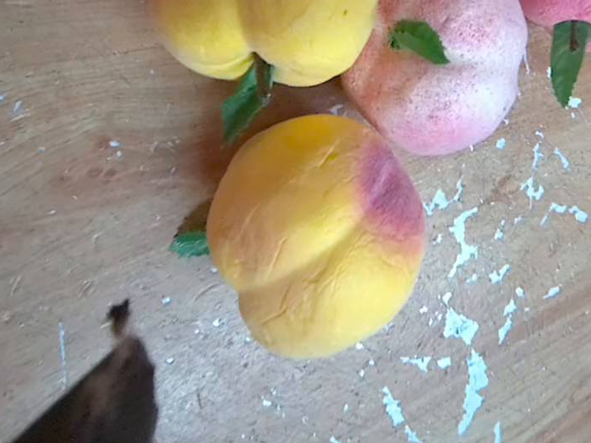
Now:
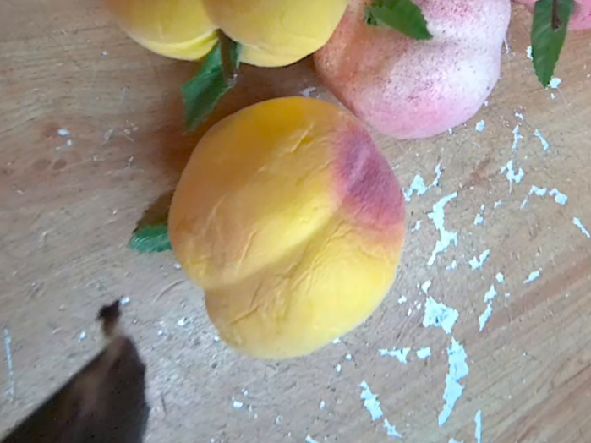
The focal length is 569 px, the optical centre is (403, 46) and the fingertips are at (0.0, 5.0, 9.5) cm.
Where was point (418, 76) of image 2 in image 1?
[437, 97]
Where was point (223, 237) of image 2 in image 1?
[256, 244]
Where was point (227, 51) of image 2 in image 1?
[261, 73]
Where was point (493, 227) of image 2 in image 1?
[513, 243]
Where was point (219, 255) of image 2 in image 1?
[251, 260]
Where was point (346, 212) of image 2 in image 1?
[368, 223]
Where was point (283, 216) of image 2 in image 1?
[310, 225]
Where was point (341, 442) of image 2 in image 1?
out of view
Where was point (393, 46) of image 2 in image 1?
[414, 69]
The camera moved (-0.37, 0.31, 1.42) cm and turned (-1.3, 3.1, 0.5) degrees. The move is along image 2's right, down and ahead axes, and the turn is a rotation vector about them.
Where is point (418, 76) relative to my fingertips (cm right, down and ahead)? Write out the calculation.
Same point in image 1: (437, 97)
Lens distortion: small
Corrected for the turn = (437, 97) rotated by (1.3, -3.1, -0.5) degrees = (407, 84)
Disparity in x = 407 - 418 = -11 px
Pixels from centre = 407 - 403 = 4 px
Depth = (focal length * move right - pixels from centre * move ahead) / disparity = (569 * (-0.37) - 4 * 1.42) / (-11) = (-210.53 - 5.68) / (-11) = -216.21 / (-11) = 19.7 cm
Right of the camera = (x - centre x) * depth / focal length = (418 - 403) * 19.7 / 569 = 0.5 cm
Down from the camera = (y - centre y) * depth / focal length = (76 - 46) * 19.7 / 569 = 1.0 cm
From the fingertips = (right, down, depth) - fingertips = (0.5, 1.0, 19.7) - (0.0, 5.0, 9.5) = (0.5, -4.0, 10.2) cm
Between the fingers? no
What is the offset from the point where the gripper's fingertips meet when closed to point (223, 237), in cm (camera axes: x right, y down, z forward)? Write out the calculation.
Same point in image 1: (256, 244)
Lens distortion: small
Corrected for the turn = (256, 244) rotated by (1.3, -3.1, -0.5) degrees = (226, 234)
Disparity in x = 226 - 223 = 3 px, too small to triangulate
Depth by eye ≈ 17.1 cm
Right of the camera ≈ -5.4 cm
Down from the camera ≈ 5.4 cm
From the fingertips = (right, down, depth) - fingertips = (-5.4, 5.4, 17.1) - (0.0, 5.0, 9.5) = (-5.4, 0.4, 7.6) cm
Between the fingers? no
